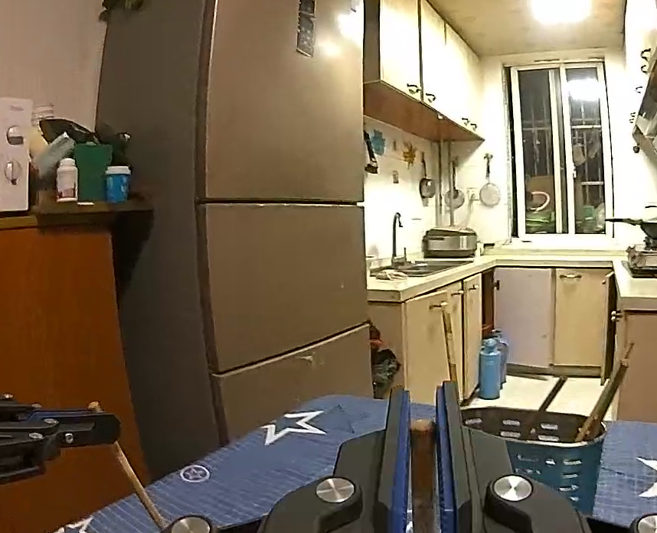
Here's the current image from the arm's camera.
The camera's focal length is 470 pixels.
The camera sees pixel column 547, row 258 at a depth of 2.72m.
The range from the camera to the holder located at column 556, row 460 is 0.33m.
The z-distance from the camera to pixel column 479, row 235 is 3.35m.
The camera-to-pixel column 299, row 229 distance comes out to 1.12m.
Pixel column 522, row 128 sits 3.23m from the camera.
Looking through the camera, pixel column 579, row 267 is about 2.61m away.
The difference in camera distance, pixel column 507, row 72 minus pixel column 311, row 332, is 2.05m.
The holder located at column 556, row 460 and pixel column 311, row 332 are 0.86m apart.
